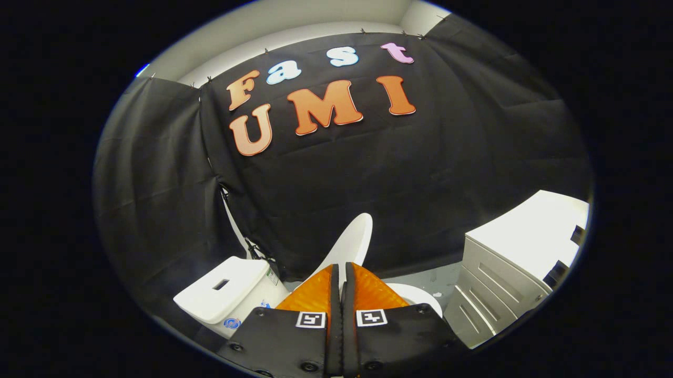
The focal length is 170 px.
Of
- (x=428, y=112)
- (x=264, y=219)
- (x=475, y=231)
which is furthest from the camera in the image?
(x=264, y=219)

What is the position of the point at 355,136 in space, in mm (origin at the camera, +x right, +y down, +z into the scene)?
(70, -369, 880)

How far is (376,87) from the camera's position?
0.779 metres

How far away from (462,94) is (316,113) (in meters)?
0.954

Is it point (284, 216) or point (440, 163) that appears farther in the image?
point (284, 216)

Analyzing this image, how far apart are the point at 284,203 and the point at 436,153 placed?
0.995 meters

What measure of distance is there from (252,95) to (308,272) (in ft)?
5.235

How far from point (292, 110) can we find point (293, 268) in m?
1.371

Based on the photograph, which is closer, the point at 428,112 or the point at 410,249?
the point at 428,112

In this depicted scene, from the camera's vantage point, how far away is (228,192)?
1.142m

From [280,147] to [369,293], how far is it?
1.025 meters

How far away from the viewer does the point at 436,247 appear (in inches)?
38.74

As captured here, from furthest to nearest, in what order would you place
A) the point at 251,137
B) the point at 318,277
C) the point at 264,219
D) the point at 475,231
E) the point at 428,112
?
the point at 264,219, the point at 251,137, the point at 428,112, the point at 475,231, the point at 318,277

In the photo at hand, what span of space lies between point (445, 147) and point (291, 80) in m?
1.045

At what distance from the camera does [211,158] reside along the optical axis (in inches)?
39.54

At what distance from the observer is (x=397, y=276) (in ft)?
3.120

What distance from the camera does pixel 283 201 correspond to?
1069 millimetres

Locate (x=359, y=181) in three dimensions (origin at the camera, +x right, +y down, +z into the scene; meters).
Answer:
(0.098, -0.093, 0.944)

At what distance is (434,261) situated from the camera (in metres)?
0.961

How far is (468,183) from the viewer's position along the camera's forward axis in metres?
0.855

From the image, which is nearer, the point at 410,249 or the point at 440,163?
the point at 440,163

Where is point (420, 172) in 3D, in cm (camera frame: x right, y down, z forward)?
(43.5, -15.1, 88.3)

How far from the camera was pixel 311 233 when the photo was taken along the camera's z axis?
1.117 metres
